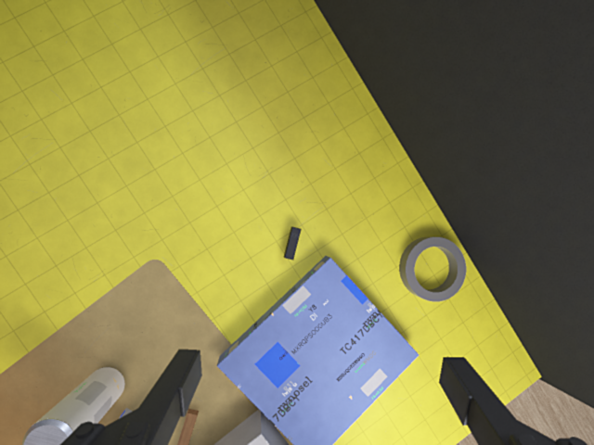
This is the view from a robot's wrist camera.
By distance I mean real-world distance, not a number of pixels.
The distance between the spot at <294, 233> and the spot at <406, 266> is 190 millimetres.
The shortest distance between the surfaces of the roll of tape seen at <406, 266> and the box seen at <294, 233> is 180 millimetres.
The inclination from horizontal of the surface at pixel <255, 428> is 90 deg.
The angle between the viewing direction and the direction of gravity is 7 deg.
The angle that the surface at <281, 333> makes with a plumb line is 90 deg.
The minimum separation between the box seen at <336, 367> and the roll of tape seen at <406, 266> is 64 millimetres.
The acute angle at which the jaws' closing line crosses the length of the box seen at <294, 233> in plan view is 77 deg.
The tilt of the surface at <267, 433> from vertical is 1 deg.
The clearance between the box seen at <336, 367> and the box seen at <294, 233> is 34 millimetres.
